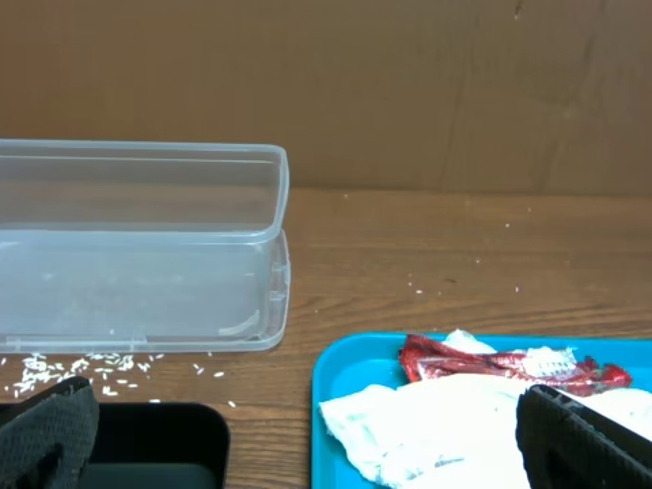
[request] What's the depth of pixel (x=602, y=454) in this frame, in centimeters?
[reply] 7.1
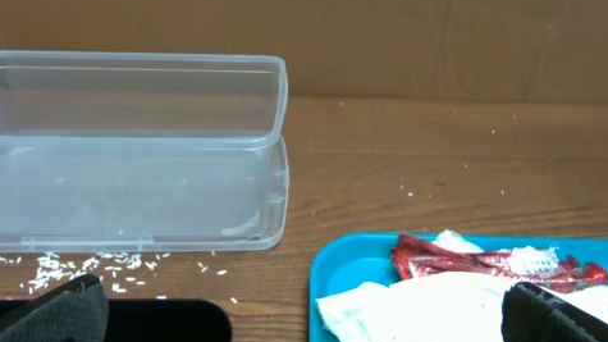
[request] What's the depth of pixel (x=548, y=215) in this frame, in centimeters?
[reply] 39.3
